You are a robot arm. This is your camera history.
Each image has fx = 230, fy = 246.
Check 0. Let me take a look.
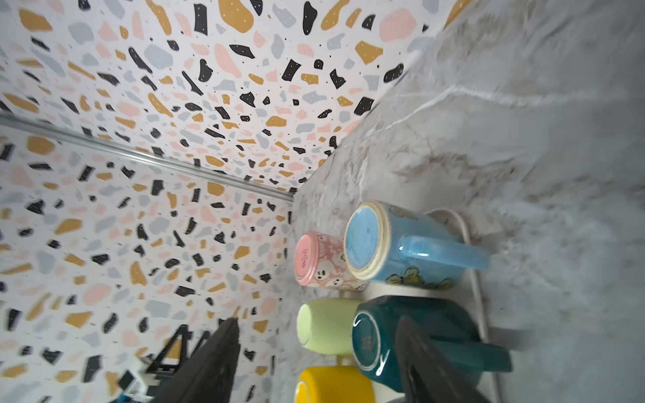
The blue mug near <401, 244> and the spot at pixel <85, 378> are 88.3 cm apart.
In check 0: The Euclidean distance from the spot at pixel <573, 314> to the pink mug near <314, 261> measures 27.0 cm.
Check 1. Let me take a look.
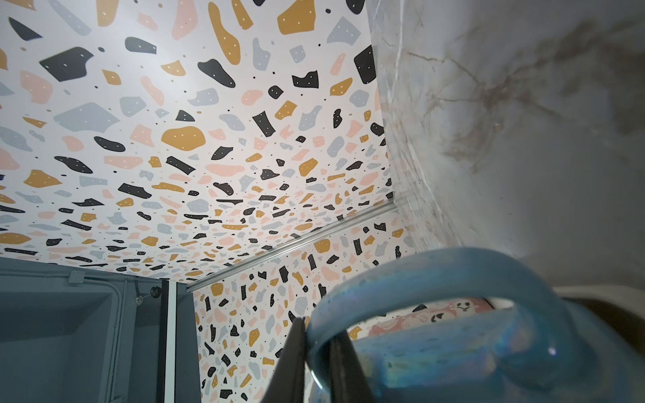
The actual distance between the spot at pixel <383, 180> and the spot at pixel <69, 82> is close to 65.5 cm.
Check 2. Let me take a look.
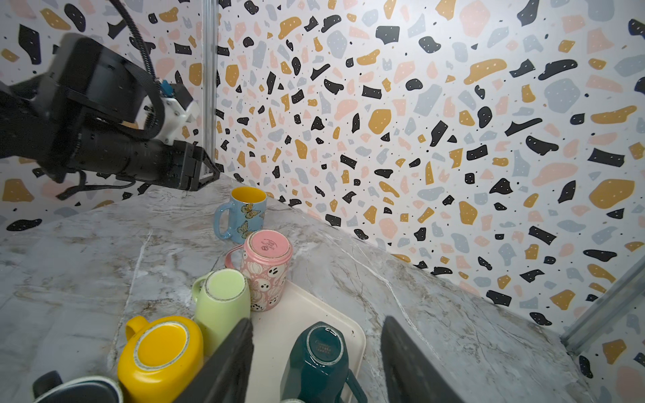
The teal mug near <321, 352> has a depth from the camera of 27.2 cm.
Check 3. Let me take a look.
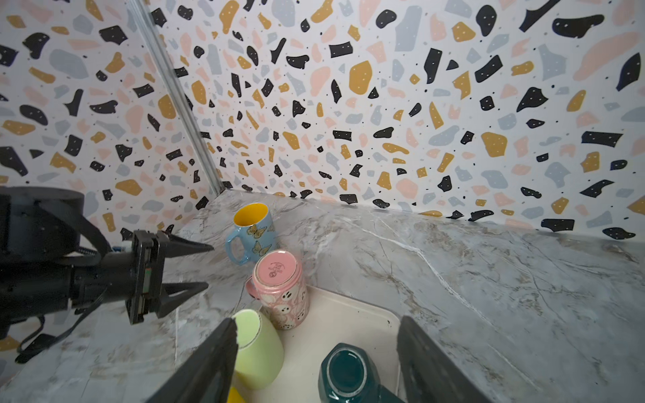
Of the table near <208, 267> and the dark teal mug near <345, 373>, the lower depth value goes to the dark teal mug.
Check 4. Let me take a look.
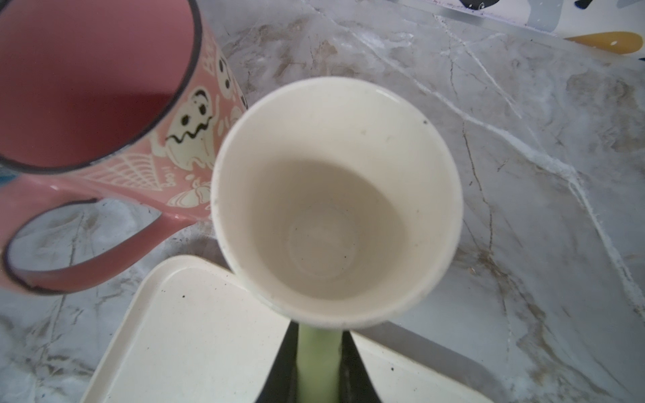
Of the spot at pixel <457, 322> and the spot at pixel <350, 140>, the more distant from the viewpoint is the spot at pixel <457, 322>.
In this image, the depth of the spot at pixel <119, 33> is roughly 10.7 cm.
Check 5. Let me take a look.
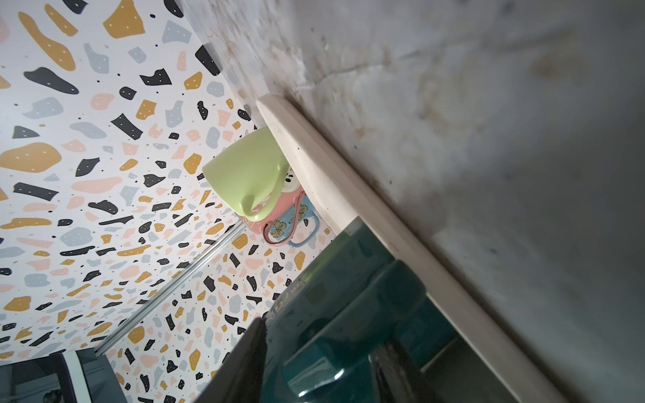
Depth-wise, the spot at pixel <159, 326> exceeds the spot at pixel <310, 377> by 77.7 cm.
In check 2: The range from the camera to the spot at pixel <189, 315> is 38.8 cm.
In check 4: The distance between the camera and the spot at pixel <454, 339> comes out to 16.1 cm.
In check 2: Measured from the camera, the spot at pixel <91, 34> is 49.8 cm away.
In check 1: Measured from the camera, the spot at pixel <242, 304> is 91.9 cm away.
